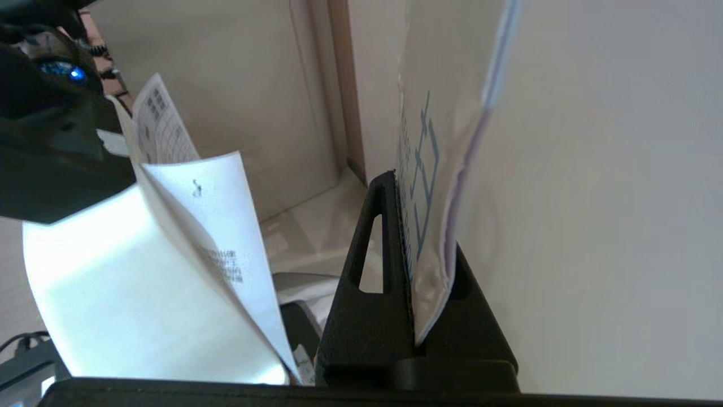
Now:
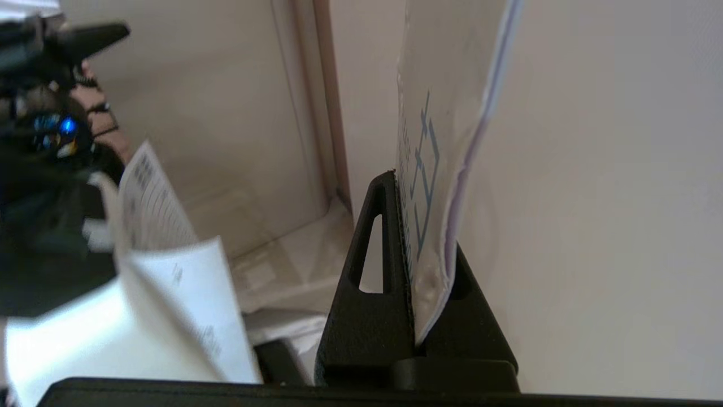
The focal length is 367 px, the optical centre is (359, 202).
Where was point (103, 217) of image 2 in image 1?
[117, 130]
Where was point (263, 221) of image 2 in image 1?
[275, 192]
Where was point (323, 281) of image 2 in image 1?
[336, 251]
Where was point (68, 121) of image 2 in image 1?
[77, 69]
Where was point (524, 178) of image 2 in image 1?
[552, 111]
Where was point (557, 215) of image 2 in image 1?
[588, 148]
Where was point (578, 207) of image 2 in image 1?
[611, 136]
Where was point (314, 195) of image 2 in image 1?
[326, 165]
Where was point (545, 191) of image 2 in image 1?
[576, 123]
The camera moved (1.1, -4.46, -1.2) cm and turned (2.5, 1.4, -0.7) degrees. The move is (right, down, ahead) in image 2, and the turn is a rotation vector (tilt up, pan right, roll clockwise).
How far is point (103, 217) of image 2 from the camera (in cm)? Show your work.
Same point in image 1: (117, 130)
Lens distortion: small
Without the rotation = (117, 130) rotated by (-2.5, -1.4, 0.7) degrees = (107, 142)
Parallax in y = 142 − 217 = -75 px
Pixels from centre = 142 − 202 = -60 px
Depth = (focal length × move down − pixels from centre × move ahead) / parallax = (367 × (-4.46) − (-60) × (-1.2)) / (-75) = (-1636.82 − 72) / (-75) = -1708.82 / (-75) = 22.8 cm
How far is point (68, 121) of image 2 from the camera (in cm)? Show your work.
Same point in image 1: (77, 69)
Lens distortion: small
Without the rotation = (77, 69) rotated by (-2.5, -1.4, 0.7) degrees = (68, 81)
Parallax in y = 81 − 121 = -40 px
Pixels from centre = 81 − 202 = -121 px
Depth = (focal length × move down − pixels from centre × move ahead) / parallax = (367 × (-4.46) − (-121) × (-1.2)) / (-40) = (-1636.82 − 145.2) / (-40) = -1782.02 / (-40) = 44.6 cm
